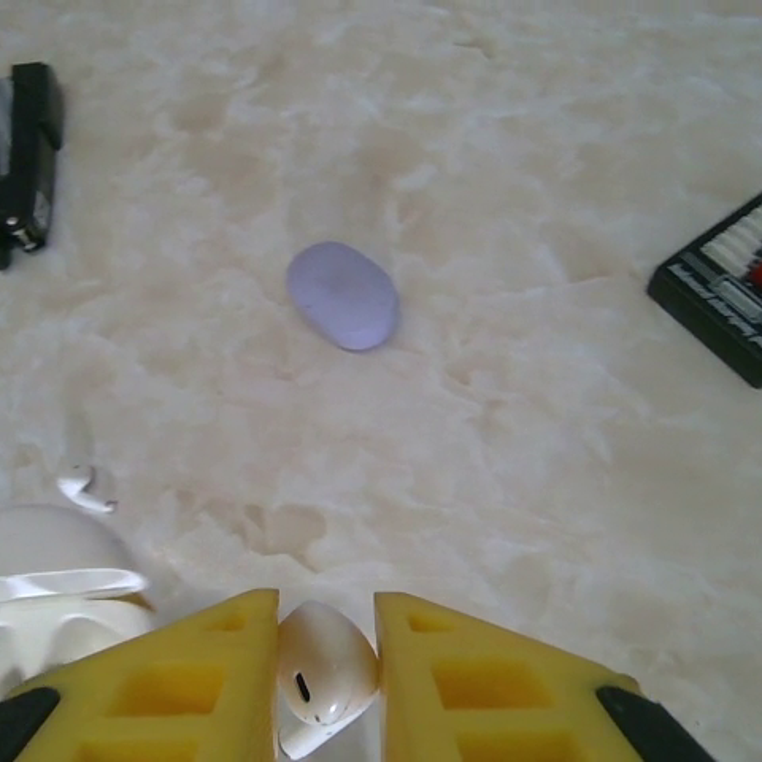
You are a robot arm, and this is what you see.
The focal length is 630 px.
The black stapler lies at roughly 0.384m from the camera.
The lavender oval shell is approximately 0.043m in width.
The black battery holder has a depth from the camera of 0.269m.
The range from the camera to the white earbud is 0.091m.
